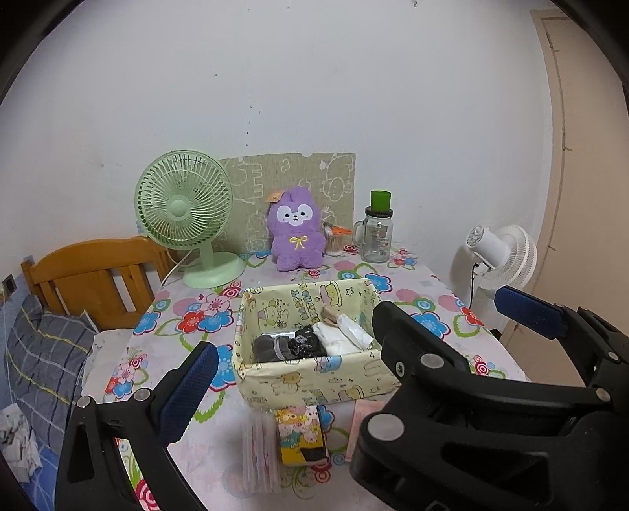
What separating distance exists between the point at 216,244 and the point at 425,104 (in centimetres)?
79.0

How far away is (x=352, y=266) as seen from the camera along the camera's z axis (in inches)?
24.26

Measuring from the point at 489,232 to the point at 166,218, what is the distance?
897mm

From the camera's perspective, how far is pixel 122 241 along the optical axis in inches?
22.51

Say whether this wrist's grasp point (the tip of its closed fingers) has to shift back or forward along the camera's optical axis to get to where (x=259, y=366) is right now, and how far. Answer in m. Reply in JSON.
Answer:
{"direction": "forward", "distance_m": 0.093}

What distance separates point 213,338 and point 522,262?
2.867ft

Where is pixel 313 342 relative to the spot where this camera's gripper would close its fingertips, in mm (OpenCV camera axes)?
(-5, 63, 207)

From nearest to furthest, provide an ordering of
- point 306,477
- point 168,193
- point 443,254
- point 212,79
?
point 306,477 → point 168,193 → point 212,79 → point 443,254

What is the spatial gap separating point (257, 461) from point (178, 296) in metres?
0.434

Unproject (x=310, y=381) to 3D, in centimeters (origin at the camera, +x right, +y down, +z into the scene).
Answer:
(-0.7, 11.6, 24.6)

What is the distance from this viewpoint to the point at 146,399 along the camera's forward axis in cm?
6.1

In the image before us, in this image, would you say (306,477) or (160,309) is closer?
(306,477)

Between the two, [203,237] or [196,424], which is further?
[203,237]

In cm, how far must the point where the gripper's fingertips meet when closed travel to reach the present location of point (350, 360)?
12.4

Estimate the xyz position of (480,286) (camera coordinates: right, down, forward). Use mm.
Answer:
(588, 42, 727)

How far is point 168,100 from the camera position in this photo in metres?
0.441

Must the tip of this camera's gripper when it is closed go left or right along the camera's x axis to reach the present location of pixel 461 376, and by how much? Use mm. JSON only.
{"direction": "right", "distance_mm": 39}

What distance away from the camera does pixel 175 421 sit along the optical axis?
6.4 cm

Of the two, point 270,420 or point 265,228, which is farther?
point 265,228

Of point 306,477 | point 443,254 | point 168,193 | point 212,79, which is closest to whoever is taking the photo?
point 306,477

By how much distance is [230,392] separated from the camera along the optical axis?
29.7 cm

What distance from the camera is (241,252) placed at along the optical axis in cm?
70.9

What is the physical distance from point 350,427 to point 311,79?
29.75 inches

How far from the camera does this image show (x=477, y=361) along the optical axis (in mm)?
321

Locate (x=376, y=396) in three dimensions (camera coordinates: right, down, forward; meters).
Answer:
(0.080, 0.164, 0.291)

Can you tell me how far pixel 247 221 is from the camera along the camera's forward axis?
0.667 m

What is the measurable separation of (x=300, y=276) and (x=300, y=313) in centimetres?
21.3
